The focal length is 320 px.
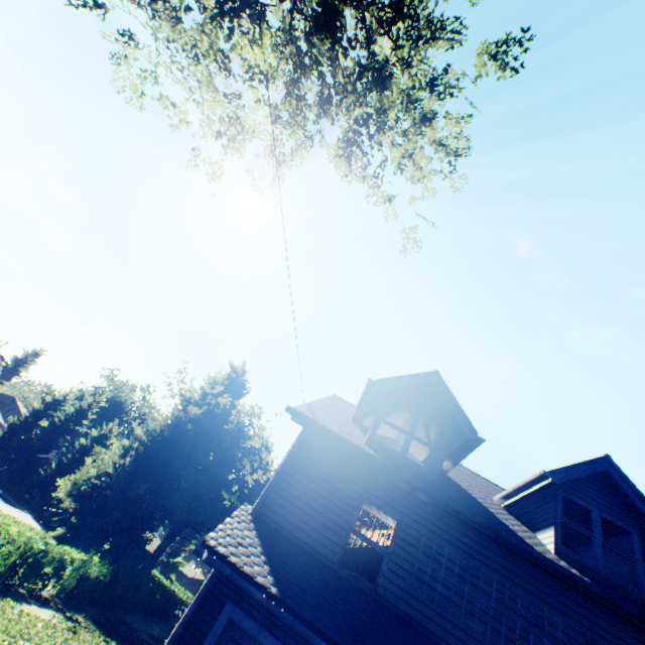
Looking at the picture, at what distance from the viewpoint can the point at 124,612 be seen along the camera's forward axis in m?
24.9

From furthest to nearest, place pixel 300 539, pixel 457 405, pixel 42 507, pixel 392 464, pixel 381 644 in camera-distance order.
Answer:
pixel 42 507 → pixel 457 405 → pixel 392 464 → pixel 300 539 → pixel 381 644

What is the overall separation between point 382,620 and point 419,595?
3.56 feet

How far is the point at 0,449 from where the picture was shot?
135ft

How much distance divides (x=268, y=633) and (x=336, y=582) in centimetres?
145

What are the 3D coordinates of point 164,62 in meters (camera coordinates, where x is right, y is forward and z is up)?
(-5.44, 11.13, 8.96)

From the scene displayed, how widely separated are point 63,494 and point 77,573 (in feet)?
57.6

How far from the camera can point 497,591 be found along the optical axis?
6824 millimetres

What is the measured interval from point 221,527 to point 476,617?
17.7 feet

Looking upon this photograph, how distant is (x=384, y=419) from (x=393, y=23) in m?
9.12

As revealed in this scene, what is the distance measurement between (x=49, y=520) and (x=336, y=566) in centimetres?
4974

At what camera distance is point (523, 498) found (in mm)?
9281

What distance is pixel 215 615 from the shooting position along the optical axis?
595 centimetres

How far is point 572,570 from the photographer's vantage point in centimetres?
710

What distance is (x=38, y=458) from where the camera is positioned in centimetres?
4303

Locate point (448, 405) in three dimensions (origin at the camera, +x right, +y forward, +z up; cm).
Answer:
(373, 950, -245)

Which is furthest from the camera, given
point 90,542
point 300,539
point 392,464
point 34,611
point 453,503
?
point 90,542

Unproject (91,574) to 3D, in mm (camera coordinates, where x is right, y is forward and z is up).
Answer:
(-13470, 18781, -14702)

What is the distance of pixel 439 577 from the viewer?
6.82 metres

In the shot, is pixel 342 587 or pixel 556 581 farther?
pixel 556 581

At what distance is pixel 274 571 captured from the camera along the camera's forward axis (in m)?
5.78

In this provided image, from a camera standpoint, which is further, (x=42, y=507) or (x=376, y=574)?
(x=42, y=507)

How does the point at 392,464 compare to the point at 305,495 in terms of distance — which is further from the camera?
the point at 392,464
